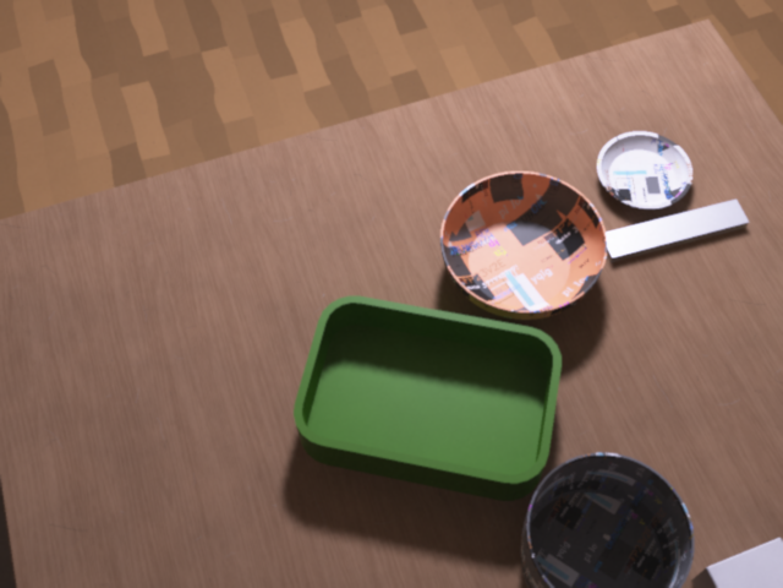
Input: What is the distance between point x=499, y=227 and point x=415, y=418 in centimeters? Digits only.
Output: 19
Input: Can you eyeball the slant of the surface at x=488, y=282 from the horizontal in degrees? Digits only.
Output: 0
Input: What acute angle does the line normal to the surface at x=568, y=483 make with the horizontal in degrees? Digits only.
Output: 3
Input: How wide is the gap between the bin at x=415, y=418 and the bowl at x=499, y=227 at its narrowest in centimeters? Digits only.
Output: 1
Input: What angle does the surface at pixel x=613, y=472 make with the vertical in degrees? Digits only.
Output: 2
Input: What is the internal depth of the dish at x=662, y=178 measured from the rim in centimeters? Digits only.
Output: 1
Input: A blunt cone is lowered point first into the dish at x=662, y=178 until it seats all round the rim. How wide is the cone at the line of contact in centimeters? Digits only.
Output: 8
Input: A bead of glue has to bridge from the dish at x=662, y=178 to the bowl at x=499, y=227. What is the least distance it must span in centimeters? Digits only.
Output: 4
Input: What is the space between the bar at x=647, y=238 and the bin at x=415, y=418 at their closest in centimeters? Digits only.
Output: 11
